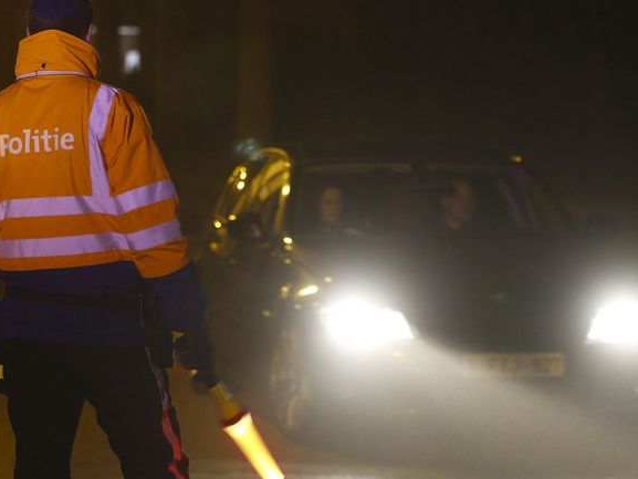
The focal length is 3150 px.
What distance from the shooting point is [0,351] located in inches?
327

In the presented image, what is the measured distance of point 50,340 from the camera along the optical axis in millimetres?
8064

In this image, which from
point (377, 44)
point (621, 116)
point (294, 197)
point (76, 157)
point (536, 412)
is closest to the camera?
point (76, 157)

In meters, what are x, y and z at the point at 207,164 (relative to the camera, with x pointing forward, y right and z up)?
(77.98, -2.76, 1.86)

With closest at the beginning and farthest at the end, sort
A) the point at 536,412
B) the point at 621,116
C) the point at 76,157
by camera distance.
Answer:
the point at 76,157
the point at 536,412
the point at 621,116

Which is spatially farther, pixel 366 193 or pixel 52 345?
pixel 366 193

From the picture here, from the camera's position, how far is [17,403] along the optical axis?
8.18 metres

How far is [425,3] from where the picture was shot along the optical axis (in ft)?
175

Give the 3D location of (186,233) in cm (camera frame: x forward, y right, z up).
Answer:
(4212, -177, 7)

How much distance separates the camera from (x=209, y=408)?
17.0 metres

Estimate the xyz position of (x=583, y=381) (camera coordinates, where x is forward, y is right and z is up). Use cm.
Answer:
(1426, 120, -64)

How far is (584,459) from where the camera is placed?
14.0 meters

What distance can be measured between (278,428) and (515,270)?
1430 millimetres

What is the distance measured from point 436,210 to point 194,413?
2.07 metres

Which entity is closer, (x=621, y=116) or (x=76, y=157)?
(x=76, y=157)

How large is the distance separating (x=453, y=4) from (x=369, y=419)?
38.0 metres

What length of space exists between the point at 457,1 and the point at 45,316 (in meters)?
44.0

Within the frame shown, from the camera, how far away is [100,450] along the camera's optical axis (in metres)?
14.8

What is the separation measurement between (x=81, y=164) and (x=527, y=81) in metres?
42.8

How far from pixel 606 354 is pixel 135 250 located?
6.66 metres

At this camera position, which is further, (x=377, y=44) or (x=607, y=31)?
(x=377, y=44)

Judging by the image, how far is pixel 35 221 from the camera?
26.4 ft

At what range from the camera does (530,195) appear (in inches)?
723
